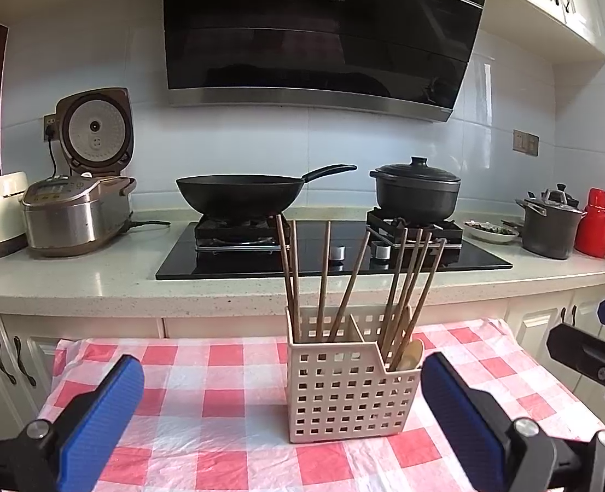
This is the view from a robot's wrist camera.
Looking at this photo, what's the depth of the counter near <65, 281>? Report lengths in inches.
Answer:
~21.2 in
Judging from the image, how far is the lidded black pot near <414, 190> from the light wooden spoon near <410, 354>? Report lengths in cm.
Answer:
~52.1 cm
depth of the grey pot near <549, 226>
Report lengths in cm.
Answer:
~79.3 cm
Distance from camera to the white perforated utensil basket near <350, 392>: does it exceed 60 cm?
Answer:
no
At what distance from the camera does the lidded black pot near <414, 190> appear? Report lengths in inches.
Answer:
~30.5 in
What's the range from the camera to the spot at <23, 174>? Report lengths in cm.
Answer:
~72.3 cm
